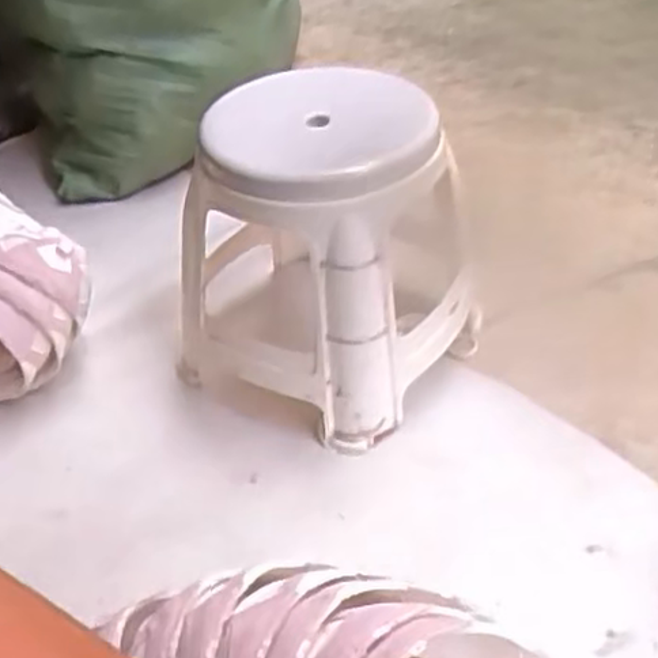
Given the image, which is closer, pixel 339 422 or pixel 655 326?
pixel 339 422

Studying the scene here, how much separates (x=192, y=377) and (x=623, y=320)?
536 mm

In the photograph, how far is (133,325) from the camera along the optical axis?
117.3cm

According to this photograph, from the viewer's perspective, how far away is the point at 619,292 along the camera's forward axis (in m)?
1.20

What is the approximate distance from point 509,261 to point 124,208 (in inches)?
22.79

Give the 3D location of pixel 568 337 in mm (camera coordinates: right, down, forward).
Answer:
(290, 12, 1123)

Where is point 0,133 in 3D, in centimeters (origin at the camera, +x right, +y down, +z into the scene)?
(-56.1, -33.1, 153.9)

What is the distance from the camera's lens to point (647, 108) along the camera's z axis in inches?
59.98

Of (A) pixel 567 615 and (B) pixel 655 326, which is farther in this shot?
(B) pixel 655 326

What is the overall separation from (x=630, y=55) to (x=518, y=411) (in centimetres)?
101.5

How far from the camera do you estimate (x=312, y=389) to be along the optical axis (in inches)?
38.37

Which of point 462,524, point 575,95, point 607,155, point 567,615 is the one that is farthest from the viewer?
point 575,95

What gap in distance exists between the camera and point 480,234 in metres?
1.33

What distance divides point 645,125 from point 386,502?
852 millimetres

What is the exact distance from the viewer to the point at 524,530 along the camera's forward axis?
893mm

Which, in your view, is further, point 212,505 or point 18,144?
point 18,144

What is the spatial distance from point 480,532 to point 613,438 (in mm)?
193

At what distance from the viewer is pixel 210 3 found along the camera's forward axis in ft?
4.29

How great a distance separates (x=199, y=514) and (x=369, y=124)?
1.451 ft

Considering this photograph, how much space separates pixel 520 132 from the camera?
1524mm

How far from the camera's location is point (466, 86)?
1675 mm

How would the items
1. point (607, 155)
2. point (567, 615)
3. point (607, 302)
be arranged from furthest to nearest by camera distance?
1. point (607, 155)
2. point (607, 302)
3. point (567, 615)

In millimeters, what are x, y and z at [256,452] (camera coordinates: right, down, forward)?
(-81, 137, 999)
